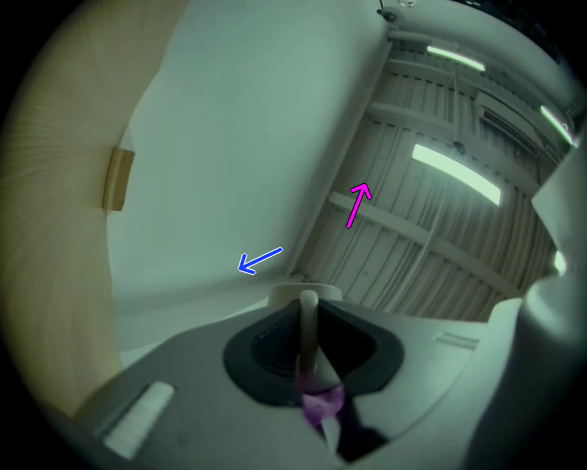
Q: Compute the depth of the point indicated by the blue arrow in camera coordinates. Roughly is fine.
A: Approximately 1.2 metres.
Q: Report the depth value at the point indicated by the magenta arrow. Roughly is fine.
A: Approximately 1.8 metres.
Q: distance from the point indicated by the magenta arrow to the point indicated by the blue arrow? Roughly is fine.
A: Approximately 1.8 metres.
